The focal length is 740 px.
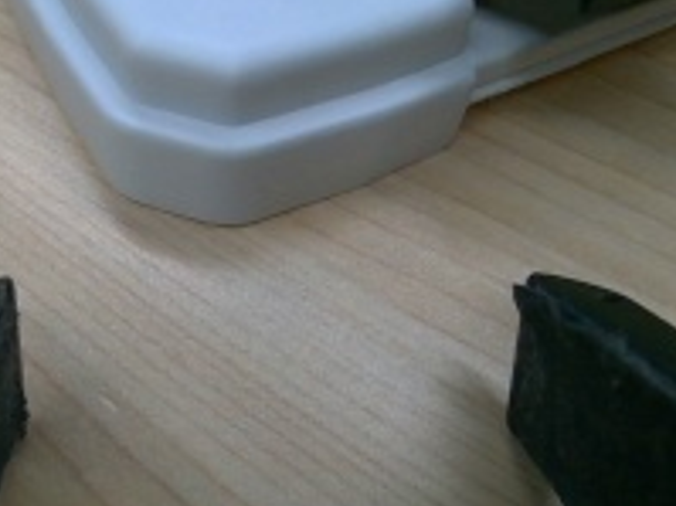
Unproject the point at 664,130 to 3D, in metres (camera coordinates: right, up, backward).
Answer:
(0.058, 0.022, -0.146)

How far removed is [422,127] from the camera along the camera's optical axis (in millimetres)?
124

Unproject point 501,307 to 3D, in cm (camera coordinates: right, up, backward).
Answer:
(2.5, -0.9, -12.1)

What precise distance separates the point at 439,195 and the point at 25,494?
0.081 meters

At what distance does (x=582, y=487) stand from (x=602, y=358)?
0.015 meters

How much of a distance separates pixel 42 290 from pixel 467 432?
6.7 centimetres

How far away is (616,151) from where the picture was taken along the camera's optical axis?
0.466 feet

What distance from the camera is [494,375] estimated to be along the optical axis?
0.115 meters

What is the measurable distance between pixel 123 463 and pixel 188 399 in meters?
0.013

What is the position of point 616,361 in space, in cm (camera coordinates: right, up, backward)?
(2.6, -1.1, -7.7)

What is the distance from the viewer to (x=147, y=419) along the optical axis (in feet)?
0.334

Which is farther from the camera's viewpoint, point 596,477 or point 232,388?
point 232,388

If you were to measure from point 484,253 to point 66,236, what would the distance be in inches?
2.68

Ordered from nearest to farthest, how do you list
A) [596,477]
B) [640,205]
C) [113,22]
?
1. [596,477]
2. [113,22]
3. [640,205]

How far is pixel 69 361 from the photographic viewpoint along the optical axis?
10.4 centimetres

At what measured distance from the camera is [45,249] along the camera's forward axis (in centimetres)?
11.3

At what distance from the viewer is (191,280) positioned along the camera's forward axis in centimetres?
11.5

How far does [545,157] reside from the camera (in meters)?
0.139

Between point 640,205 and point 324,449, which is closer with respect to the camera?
point 324,449

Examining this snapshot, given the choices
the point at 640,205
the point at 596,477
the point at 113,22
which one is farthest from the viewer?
the point at 640,205

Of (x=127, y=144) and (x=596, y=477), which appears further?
(x=127, y=144)

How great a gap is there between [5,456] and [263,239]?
0.054m

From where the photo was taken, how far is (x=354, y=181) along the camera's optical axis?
126 millimetres
